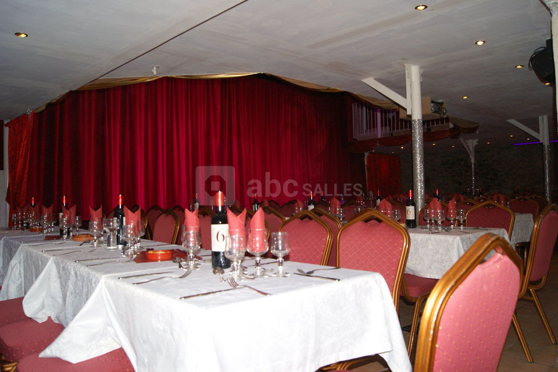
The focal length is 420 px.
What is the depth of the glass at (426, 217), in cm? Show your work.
Edges: (426, 206), (425, 228)
Physical size ≈ 16.8 cm
Size in the image = √((426 - 425)² + (228 - 206)²) = 22 px
Distance = focal length · physical size / size in the image = 420 · 16.8 / 22 = 320.7 cm
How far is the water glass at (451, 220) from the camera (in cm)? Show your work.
Edges: (451, 209), (449, 230)
Physical size ≈ 16.1 cm
Size in the image = √((451 - 449)² + (230 - 209)²) = 21 px
Distance = focal length · physical size / size in the image = 420 · 16.1 / 21 = 322.0 cm
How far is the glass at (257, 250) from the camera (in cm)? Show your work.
Edges: (257, 228), (257, 276)
Physical size ≈ 16.9 cm
Size in the image = 276 - 228 = 48 px
Distance = focal length · physical size / size in the image = 420 · 16.9 / 48 = 147.9 cm
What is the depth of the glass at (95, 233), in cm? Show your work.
Edges: (92, 220), (97, 247)
Physical size ≈ 16.0 cm
Size in the image = √((97 - 92)² + (247 - 220)²) = 27 px
Distance = focal length · physical size / size in the image = 420 · 16.0 / 27 = 248.9 cm
